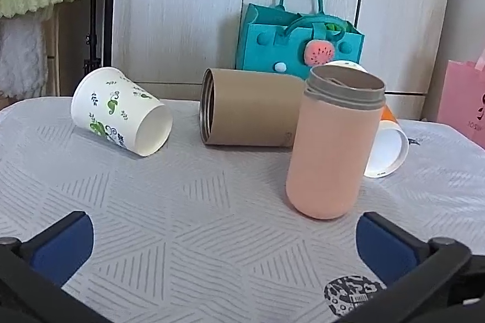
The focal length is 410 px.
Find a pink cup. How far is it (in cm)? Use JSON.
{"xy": [331, 146], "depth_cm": 28.5}
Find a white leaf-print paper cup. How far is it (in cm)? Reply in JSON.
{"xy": [122, 118], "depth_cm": 35.8}
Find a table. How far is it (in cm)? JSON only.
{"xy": [193, 220], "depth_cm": 30.0}
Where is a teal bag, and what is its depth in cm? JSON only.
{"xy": [298, 44], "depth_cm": 92.4}
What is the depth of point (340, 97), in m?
0.271
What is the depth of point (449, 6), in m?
1.184
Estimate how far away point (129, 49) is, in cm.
106.7
